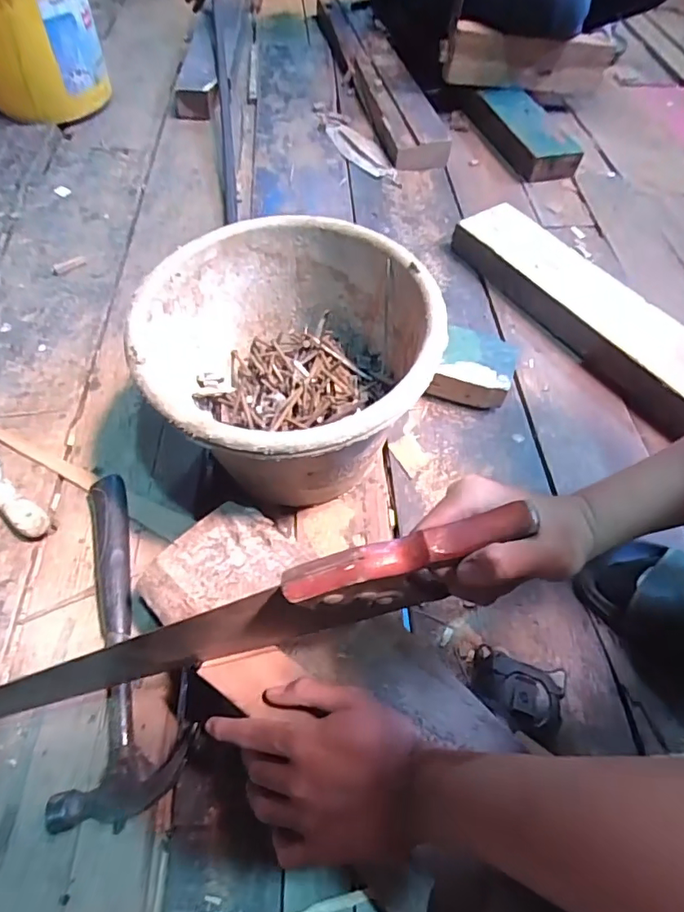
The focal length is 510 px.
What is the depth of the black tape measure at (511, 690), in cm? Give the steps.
Opposite edges: (470, 676), (560, 707)
Physical span across the line of sight ≈ 8.7 cm
Span in the image = √((560 − 470)² + (707 − 676)²) = 95 px
Depth = focal length × physical span / span in the image = 510 × 8.7 / 95 = 46.7 cm
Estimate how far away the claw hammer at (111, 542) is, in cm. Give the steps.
Opposite edges: (117, 475), (67, 830)
Physical span across the line of sight ≈ 34.9 cm
Span in the image = √((117 − 67)² + (830 − 475)²) = 359 px
Depth = focal length × physical span / span in the image = 510 × 34.9 / 359 = 49.6 cm
